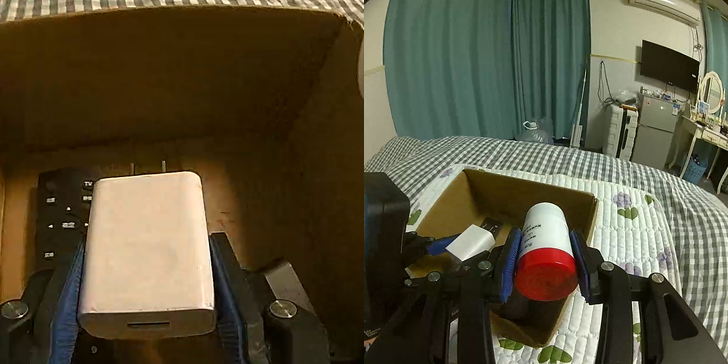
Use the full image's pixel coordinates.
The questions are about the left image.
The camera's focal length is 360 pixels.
To grasp the white charger block seen at 147,254, what opening width is needed? A rough figure will do.
Something like 4 centimetres.
